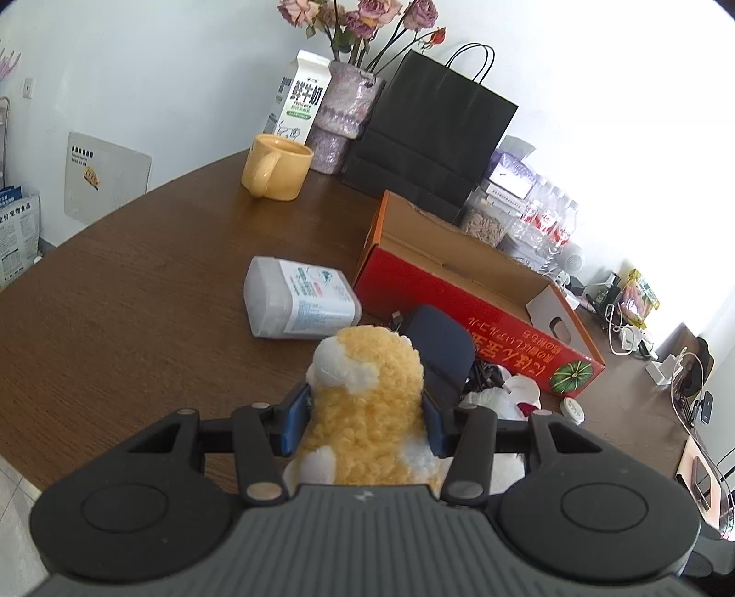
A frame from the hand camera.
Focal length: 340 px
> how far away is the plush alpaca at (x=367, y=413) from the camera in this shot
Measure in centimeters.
11.7
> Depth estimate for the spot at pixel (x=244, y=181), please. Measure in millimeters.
466
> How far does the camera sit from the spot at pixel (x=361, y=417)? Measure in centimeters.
11.6
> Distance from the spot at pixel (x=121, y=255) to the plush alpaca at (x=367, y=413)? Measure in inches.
11.0
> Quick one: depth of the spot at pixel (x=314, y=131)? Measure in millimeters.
650
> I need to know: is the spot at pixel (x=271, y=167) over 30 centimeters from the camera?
Yes
